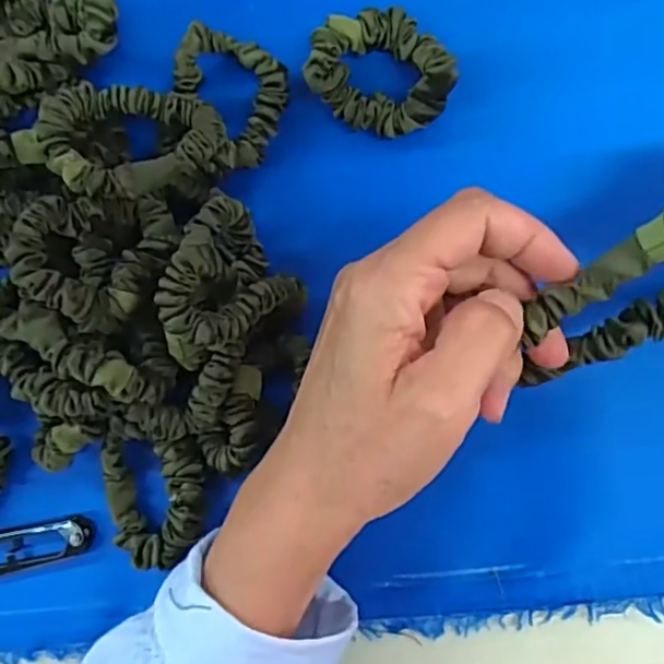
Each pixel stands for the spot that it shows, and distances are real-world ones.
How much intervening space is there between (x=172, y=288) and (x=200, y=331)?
19mm

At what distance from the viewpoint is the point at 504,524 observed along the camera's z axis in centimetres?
28.9

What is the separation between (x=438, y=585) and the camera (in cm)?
29.0

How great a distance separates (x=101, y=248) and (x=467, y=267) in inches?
6.44

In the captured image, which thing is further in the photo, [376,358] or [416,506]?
[416,506]

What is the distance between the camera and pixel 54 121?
0.906 feet

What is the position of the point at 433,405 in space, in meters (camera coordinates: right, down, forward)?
(0.031, 0.022, 0.203)

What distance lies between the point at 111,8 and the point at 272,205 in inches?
4.21

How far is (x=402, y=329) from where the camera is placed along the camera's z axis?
8.29 inches

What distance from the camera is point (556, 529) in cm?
28.6

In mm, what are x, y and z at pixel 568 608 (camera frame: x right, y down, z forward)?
(99, 115, 278)

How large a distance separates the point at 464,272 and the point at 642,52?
181 millimetres

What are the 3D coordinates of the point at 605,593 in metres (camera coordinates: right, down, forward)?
(0.114, 0.109, 0.277)

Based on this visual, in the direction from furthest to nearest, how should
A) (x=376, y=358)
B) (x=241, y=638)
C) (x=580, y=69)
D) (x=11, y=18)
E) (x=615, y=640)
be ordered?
(x=580, y=69) → (x=11, y=18) → (x=615, y=640) → (x=241, y=638) → (x=376, y=358)

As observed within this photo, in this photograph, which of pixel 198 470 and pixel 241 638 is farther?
pixel 198 470

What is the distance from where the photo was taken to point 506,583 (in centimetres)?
28.2

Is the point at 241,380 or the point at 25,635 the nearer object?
the point at 241,380

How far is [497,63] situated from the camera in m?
0.347

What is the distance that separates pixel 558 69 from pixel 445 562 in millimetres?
250

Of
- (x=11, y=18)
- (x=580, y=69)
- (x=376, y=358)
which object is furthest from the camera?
(x=580, y=69)

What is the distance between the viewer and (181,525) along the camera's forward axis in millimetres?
289

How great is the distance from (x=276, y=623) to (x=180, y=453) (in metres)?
0.091

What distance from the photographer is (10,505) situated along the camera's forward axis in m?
0.329
